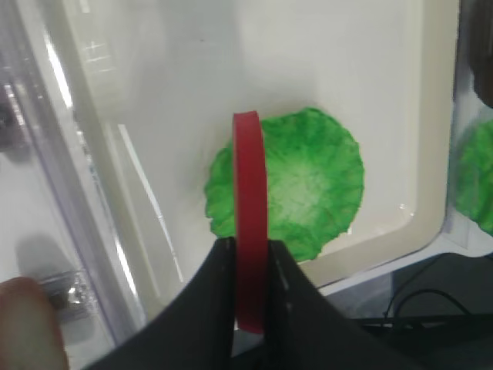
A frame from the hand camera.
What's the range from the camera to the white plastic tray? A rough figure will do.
~235 mm
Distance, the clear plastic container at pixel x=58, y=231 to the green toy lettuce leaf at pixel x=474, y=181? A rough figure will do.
~326 mm
